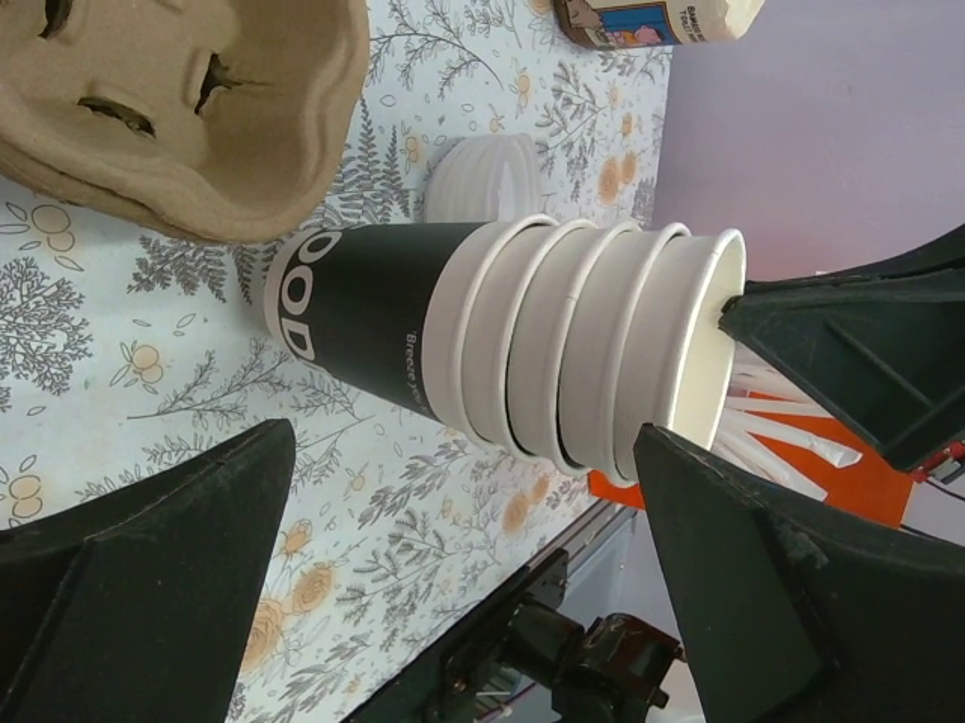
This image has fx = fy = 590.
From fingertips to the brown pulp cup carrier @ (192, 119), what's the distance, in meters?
about 0.143 m

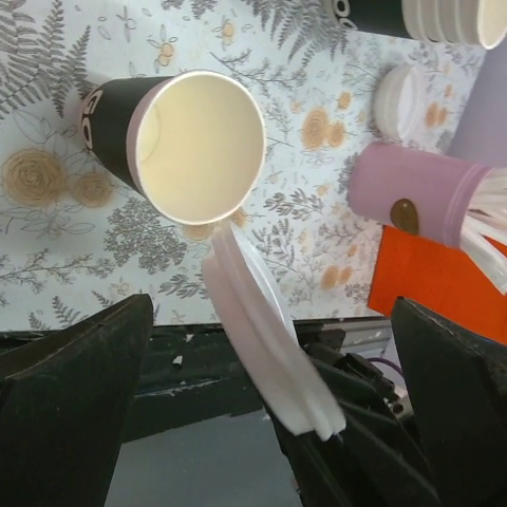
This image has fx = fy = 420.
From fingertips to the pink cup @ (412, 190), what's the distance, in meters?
about 0.387 m

